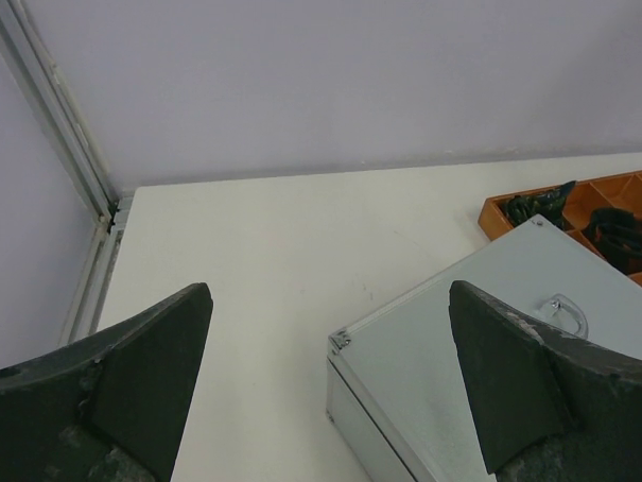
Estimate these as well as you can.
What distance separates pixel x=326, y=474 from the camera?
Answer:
15.2 in
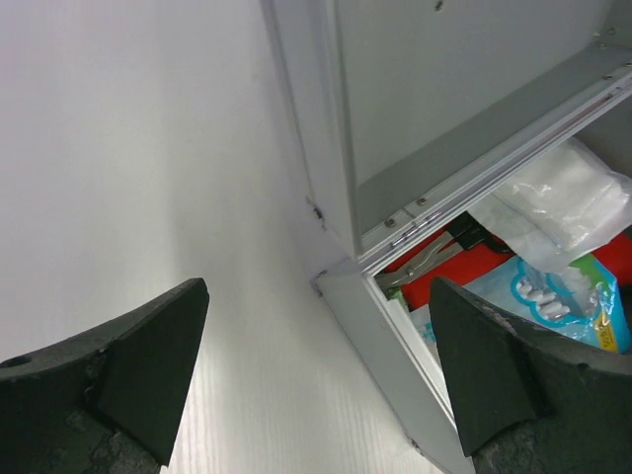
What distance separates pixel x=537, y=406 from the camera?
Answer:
2.9 in
